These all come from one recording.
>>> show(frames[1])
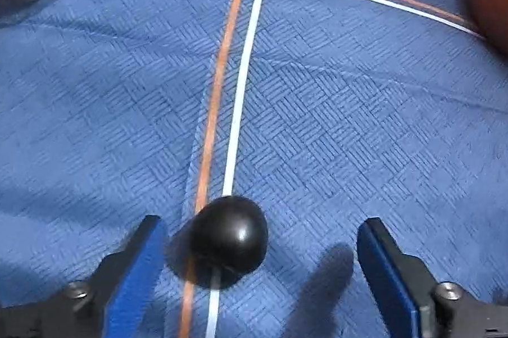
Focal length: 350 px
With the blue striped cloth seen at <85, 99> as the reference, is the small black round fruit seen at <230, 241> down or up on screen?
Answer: Down
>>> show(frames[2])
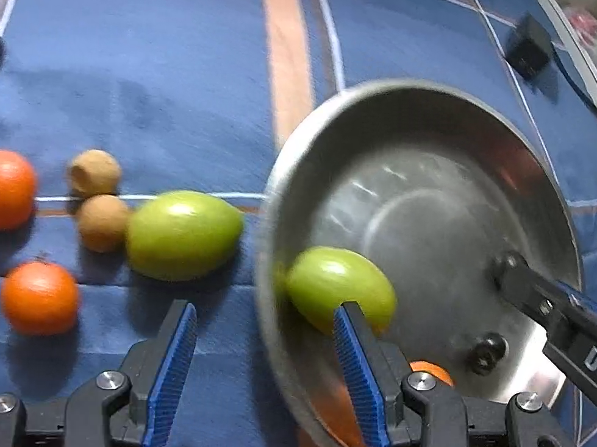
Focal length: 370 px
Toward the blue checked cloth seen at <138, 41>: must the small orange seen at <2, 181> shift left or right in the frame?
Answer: Right
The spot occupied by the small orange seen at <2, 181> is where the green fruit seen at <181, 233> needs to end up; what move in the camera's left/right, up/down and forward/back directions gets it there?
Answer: Left 8.6 cm, up 2.3 cm, back 0.9 cm
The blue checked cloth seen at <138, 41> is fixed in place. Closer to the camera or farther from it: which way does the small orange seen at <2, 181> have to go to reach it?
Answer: Farther
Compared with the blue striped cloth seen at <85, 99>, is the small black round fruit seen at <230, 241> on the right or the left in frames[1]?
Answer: Right
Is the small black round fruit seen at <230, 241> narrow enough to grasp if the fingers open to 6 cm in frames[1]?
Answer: Yes
